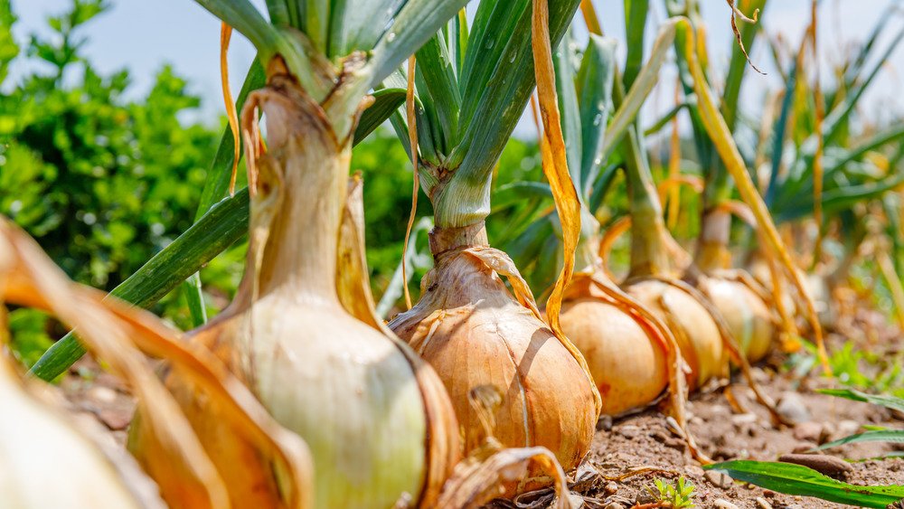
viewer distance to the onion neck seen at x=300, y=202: 40 centimeters
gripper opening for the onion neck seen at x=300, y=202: 3 centimeters
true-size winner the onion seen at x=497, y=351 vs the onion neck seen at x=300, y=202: the onion
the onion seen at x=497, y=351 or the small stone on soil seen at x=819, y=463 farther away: the small stone on soil
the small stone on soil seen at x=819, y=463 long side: 4 centimeters
